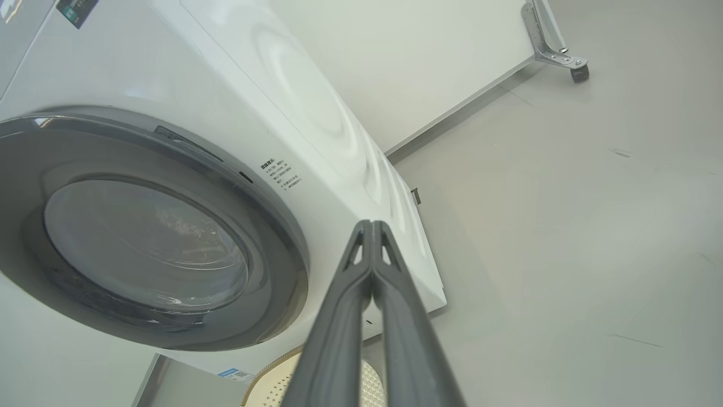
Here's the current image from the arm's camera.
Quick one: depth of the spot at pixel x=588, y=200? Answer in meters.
About 0.533 m
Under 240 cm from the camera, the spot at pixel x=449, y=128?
Yes
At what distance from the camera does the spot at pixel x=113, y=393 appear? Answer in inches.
About 35.8 in
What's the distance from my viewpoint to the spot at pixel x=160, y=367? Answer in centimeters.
About 112.1 cm
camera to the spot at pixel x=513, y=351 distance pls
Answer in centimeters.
About 44.2 cm
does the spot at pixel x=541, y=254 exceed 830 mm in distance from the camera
No
